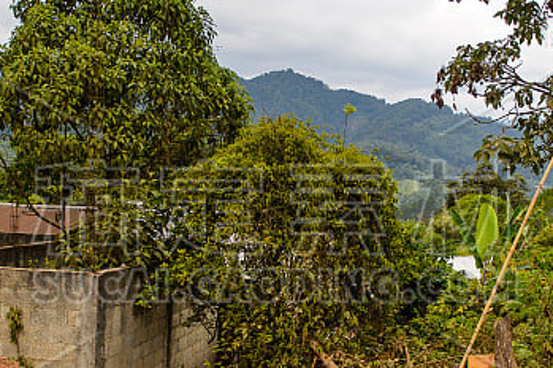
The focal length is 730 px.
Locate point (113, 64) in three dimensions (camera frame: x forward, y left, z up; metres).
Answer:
(9.39, 2.07, 1.50)

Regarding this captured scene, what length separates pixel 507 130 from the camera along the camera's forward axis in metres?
7.05

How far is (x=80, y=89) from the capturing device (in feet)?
29.5

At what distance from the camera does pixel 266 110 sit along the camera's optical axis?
8.84 meters

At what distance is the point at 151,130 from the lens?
9772 millimetres

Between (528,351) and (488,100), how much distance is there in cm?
259

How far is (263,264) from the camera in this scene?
7542 millimetres

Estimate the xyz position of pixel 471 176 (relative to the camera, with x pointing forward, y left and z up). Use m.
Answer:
(7.42, -1.96, 0.06)

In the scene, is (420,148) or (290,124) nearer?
(290,124)

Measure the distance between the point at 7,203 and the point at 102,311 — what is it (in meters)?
10.5

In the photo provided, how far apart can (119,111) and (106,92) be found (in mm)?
304

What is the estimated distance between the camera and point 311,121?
7.99 metres

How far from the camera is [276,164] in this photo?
7794 mm

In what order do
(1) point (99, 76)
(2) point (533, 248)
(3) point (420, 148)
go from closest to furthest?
(2) point (533, 248)
(1) point (99, 76)
(3) point (420, 148)

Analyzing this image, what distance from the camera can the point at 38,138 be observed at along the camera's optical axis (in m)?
8.86

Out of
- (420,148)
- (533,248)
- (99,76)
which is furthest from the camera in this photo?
(420,148)

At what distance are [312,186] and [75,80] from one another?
11.4ft

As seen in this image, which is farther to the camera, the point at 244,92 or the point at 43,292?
the point at 244,92

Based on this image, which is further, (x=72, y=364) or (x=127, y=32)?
(x=127, y=32)

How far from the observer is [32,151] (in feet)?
29.1

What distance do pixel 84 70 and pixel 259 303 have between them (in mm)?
3767

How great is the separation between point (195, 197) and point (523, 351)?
3.78m

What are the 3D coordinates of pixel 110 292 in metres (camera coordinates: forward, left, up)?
(7.41, 1.70, -1.11)
